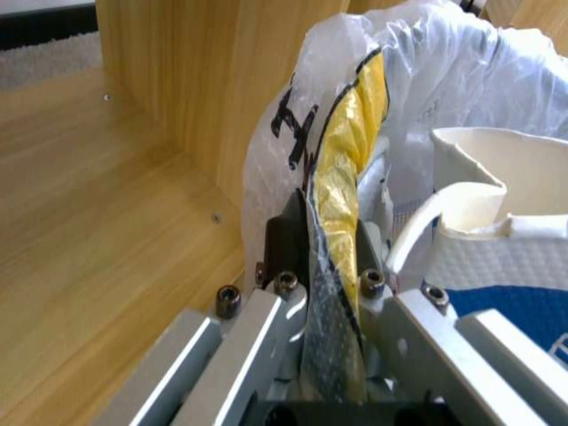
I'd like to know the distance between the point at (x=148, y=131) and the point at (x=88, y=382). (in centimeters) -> 29.0
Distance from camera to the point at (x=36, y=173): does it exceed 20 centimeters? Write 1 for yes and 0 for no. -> 1
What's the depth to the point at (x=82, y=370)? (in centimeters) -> 26.7
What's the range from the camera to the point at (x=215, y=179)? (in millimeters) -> 430
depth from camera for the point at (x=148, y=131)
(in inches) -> 17.9
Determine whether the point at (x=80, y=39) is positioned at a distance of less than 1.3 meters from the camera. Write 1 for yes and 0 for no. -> 1
